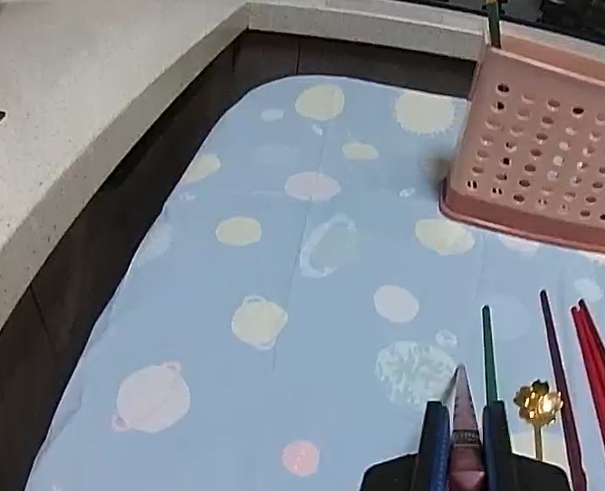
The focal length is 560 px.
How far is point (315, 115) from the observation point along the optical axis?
0.555 metres

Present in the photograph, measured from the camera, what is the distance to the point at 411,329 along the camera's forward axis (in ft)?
1.110

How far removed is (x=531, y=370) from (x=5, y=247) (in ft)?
1.076

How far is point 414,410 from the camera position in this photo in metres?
0.292

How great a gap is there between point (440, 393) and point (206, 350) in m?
0.137

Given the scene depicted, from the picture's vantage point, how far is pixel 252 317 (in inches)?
13.32

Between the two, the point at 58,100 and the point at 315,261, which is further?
the point at 58,100

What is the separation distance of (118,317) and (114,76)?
0.254 metres

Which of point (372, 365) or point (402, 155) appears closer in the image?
point (372, 365)

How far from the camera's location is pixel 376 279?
0.371 m

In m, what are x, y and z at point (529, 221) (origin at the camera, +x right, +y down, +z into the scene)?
(0.180, -0.021, 0.418)

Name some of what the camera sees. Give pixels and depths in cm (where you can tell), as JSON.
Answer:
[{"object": "pink perforated utensil holder", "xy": [570, 155], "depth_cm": 37.5}, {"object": "purple chopstick", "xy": [465, 440]}, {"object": "green chopstick", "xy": [490, 354], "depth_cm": 31.7}, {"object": "cloth-covered table", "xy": [284, 264], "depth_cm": 37.8}, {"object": "gold flower-headed spoon", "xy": [538, 409], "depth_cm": 28.3}]

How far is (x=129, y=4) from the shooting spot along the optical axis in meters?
0.680

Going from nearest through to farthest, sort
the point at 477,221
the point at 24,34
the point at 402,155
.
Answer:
the point at 477,221, the point at 402,155, the point at 24,34

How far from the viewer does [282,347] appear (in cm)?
32.1

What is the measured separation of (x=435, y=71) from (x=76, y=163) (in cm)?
52.7

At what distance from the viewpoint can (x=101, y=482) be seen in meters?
0.250

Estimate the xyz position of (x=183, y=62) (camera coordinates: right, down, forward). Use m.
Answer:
(-0.128, -0.180, 0.535)
